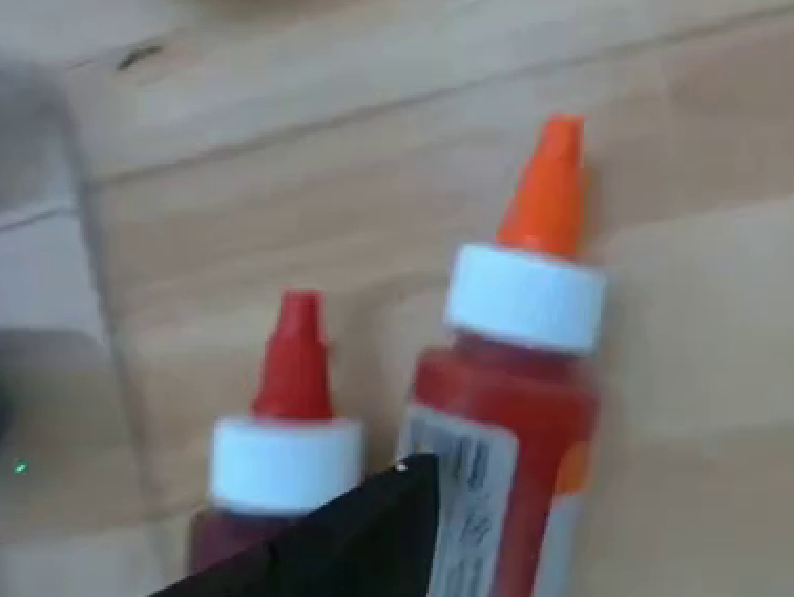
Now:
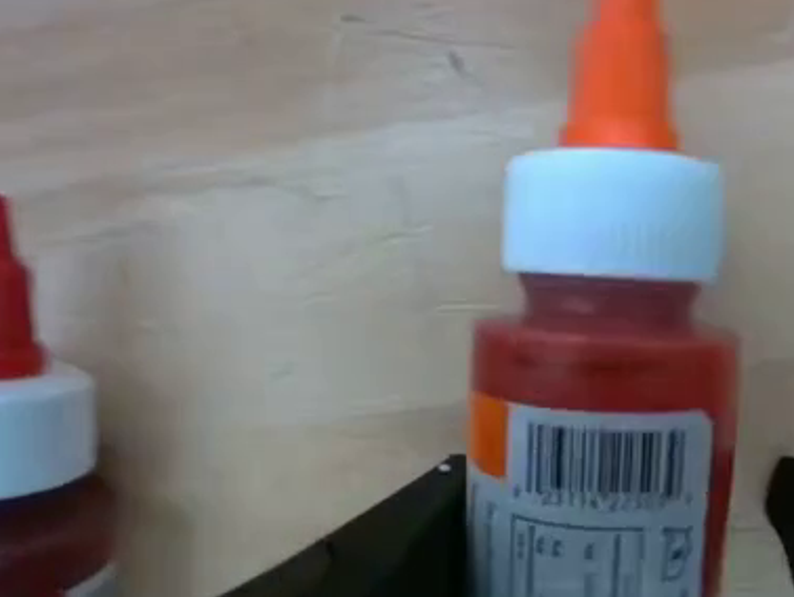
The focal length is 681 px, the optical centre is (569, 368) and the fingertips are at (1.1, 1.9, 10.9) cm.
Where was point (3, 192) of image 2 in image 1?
[328, 292]
